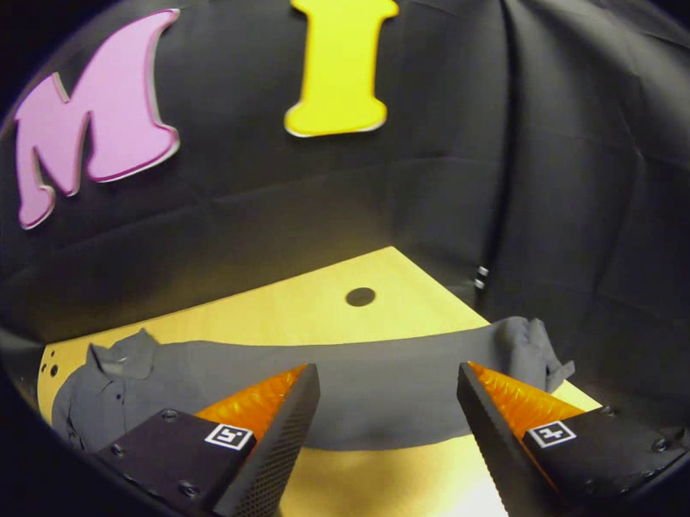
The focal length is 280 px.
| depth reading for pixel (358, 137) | 38.6cm |
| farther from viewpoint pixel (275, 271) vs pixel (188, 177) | Pixel (275, 271) |
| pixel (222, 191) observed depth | 35.9cm |
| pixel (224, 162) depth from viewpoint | 33.3cm |
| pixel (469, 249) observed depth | 64.1cm |
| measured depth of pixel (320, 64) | 28.9cm |
